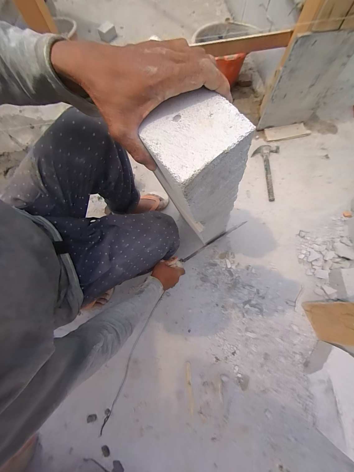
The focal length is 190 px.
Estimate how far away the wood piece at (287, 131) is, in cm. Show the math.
Opposite edges: (264, 137), (308, 129)
Actual span ≈ 22.4 cm
Span in pixels = √((308 - 264)² + (137 - 129)²) = 45 px
Distance from the camera = focal length × actual span / span in pixels = 190 × 22.4 / 45 = 94.6 cm
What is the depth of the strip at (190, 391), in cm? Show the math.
Opposite edges: (187, 362), (192, 415)
Actual span ≈ 18.3 cm
Span in pixels = √((192 - 187)² + (415 - 362)²) = 53 px
Distance from the camera = focal length × actual span / span in pixels = 190 × 18.3 / 53 = 65.6 cm
